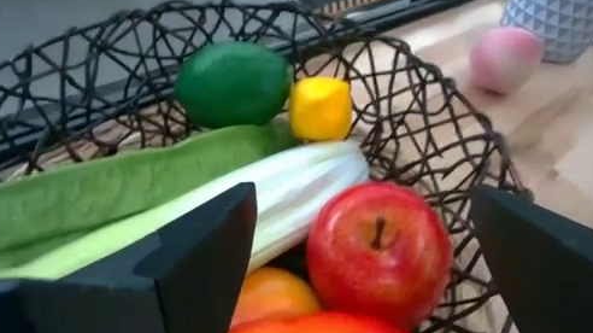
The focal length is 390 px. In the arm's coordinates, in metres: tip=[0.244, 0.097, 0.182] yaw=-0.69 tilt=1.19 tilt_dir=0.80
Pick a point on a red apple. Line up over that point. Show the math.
Red apple: pixel (379, 255)
Going straight down, the gripper lands: below the picture
Error right in the picture ≈ 0.032 m
Error up in the picture ≈ 0.037 m
Picture right, in the arm's axes = (cos(yaw), sin(yaw)) = (cos(-0.69), sin(-0.69)) = (0.771, -0.637)
Picture up, in the arm's axes = (-sin(yaw), cos(yaw)) = (0.637, 0.771)
Move = error right × picture right + error up × picture up = 0.032 × (0.771, -0.637) + 0.037 × (0.637, 0.771) = (0.048, 0.008) m
Target = tip + move = (0.244, 0.097) + (0.048, 0.008) = (0.292, 0.105) m
Length of the move = √(0.048² + 0.008²) = 0.049 m
Already lined up (within 0.02 m)? 0.049 ≥ 0.02, so no
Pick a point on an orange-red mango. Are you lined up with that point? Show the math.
Orange-red mango: pixel (270, 296)
Going straight down, the gripper lands: below the picture
Error right in the picture ≈ -0.020 m
Error up in the picture ≈ 0.024 m
Picture right, in the arm's axes = (cos(yaw), sin(yaw)) = (cos(-0.69), sin(-0.69)) = (0.771, -0.637)
Picture up, in the arm's axes = (-sin(yaw), cos(yaw)) = (0.637, 0.771)
Move = error right × picture right + error up × picture up = -0.020 × (0.771, -0.637) + 0.024 × (0.637, 0.771) = (0.000, 0.031) m
Target = tip + move = (0.244, 0.097) + (0.000, 0.031) = (0.244, 0.128) m
Length of the move = √(0.000² + 0.031²) = 0.031 m
Lined up (within 0.02 m)? 0.031 ≥ 0.02, so no
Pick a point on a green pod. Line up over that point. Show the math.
Green pod: pixel (86, 200)
Going straight down, the gripper lands: below the picture
Error right in the picture ≈ -0.111 m
Error up in the picture ≈ 0.043 m
Picture right, in the arm's axes = (cos(yaw), sin(yaw)) = (cos(-0.69), sin(-0.69)) = (0.771, -0.637)
Picture up, in the arm's axes = (-sin(yaw), cos(yaw)) = (0.637, 0.771)
Move = error right × picture right + error up × picture up = -0.111 × (0.771, -0.637) + 0.043 × (0.637, 0.771) = (-0.058, 0.104) m
Target = tip + move = (0.244, 0.097) + (-0.058, 0.104) = (0.186, 0.201) m
Length of the move = √((-0.058)² + 0.104²) = 0.119 m
Already lined up (within 0.02 m)? 0.119 ≥ 0.02, so no
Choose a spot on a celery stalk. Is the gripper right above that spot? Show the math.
Celery stalk: pixel (268, 194)
Going straight down, the gripper lands: below the picture
Error right in the picture ≈ -0.029 m
Error up in the picture ≈ 0.079 m
Picture right, in the arm's axes = (cos(yaw), sin(yaw)) = (cos(-0.69), sin(-0.69)) = (0.771, -0.637)
Picture up, in the arm's axes = (-sin(yaw), cos(yaw)) = (0.637, 0.771)
Move = error right × picture right + error up × picture up = -0.029 × (0.771, -0.637) + 0.079 × (0.637, 0.771) = (0.028, 0.079) m
Target = tip + move = (0.244, 0.097) + (0.028, 0.079) = (0.272, 0.176) m
Length of the move = √(0.028² + 0.079²) = 0.084 m
Lined up (within 0.02 m)? 0.084 ≥ 0.02, so no
